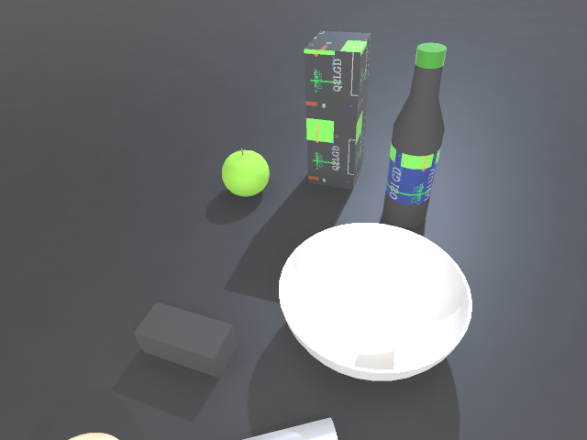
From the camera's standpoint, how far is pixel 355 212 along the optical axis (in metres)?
0.591

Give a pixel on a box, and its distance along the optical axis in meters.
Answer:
(337,105), 0.548 meters

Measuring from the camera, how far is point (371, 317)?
1.474 feet

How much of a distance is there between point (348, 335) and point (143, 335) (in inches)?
8.33

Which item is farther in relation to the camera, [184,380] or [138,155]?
[138,155]

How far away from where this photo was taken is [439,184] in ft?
2.066

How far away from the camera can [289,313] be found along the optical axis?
408 millimetres

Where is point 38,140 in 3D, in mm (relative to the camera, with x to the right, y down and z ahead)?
(-505, -157, 804)

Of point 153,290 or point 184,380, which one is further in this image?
point 153,290

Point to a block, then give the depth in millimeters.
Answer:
(187, 339), 402 millimeters

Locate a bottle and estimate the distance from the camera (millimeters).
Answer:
(416, 142), 475 millimeters

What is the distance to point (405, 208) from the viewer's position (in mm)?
541

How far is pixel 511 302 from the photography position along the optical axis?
1.506 ft

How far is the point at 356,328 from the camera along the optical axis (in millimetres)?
440

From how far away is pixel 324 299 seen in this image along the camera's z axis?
0.465 meters

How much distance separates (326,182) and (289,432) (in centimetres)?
38.2

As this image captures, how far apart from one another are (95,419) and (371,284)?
31.5 centimetres

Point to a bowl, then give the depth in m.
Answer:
(374,301), 0.466 m

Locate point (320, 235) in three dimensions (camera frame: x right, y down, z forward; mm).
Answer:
(31, 17, 463)

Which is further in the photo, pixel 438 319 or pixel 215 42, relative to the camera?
pixel 215 42

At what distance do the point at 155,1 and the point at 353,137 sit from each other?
144.9 centimetres
